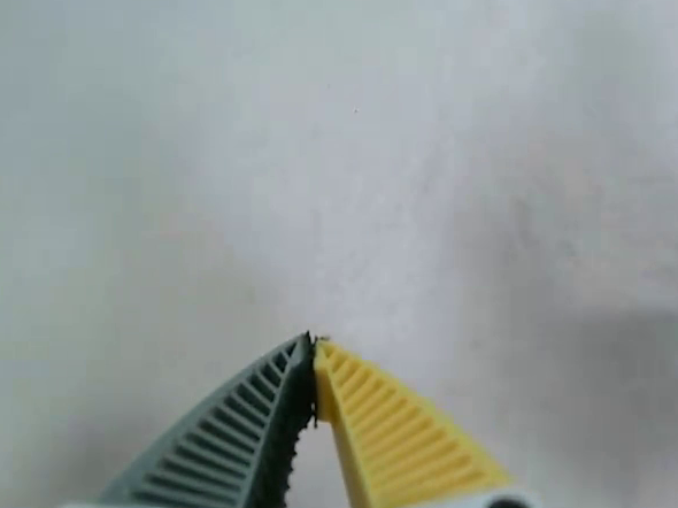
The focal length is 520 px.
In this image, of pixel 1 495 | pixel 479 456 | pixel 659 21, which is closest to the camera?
pixel 479 456

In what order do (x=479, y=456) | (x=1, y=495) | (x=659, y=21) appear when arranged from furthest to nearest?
(x=659, y=21)
(x=1, y=495)
(x=479, y=456)

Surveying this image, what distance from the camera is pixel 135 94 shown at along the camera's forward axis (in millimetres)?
244

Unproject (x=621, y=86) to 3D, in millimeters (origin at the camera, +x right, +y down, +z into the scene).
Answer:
(126, -75, 231)

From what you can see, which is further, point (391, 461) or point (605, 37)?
point (605, 37)

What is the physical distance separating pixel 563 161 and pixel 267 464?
18.3cm

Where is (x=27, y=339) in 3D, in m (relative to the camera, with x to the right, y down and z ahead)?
(-0.122, 0.033, 0.206)

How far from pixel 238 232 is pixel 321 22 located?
11.5cm

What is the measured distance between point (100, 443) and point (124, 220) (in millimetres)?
89

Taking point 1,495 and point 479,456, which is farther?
point 1,495

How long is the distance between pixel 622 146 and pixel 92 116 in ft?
0.772

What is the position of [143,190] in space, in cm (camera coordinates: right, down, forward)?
(-8.5, -2.8, 22.5)

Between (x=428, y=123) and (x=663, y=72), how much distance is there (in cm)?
11.0

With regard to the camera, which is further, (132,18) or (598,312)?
(132,18)

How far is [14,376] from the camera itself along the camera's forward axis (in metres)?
0.201

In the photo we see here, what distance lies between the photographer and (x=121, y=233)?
0.718 feet

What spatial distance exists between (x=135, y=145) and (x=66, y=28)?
8.2cm

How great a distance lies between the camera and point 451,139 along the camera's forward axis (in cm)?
22.5

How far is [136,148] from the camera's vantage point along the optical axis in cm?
23.3

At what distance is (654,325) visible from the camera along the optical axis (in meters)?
0.192

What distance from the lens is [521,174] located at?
21.7 centimetres

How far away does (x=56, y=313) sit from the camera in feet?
0.684

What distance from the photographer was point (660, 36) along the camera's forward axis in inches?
9.45
